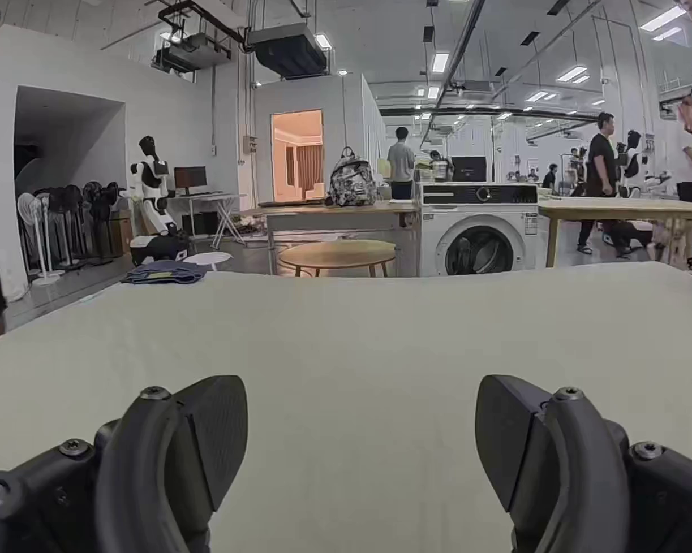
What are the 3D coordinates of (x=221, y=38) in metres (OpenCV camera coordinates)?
(-2.465, -4.453, 4.715)

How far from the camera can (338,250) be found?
201.3 cm

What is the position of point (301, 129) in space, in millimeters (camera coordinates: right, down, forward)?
(-982, -3129, 6352)

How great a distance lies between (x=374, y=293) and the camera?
2.950 feet

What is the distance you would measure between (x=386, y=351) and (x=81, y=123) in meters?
6.155

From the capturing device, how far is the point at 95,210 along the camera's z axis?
357.9cm

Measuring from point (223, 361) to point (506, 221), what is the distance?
1352 millimetres

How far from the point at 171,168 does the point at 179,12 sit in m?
2.671

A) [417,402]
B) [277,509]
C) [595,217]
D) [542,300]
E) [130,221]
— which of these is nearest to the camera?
[277,509]

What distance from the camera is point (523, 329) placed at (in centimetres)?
61.1

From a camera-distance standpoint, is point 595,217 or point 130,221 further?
point 130,221

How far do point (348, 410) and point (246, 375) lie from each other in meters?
0.187

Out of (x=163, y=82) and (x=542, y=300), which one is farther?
(x=163, y=82)

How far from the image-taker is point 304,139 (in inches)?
253.38

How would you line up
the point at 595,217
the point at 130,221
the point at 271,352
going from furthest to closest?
the point at 130,221 → the point at 595,217 → the point at 271,352

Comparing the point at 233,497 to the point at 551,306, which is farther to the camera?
the point at 551,306

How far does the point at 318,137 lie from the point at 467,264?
5.682 m

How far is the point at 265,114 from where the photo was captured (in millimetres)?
6063

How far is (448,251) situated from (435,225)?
15.8 cm

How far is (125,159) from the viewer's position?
12.817ft

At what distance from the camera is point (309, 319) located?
0.744 meters

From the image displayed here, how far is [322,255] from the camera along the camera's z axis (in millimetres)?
1915

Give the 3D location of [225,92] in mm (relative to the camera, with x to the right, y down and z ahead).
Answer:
(-2427, -3546, 5347)
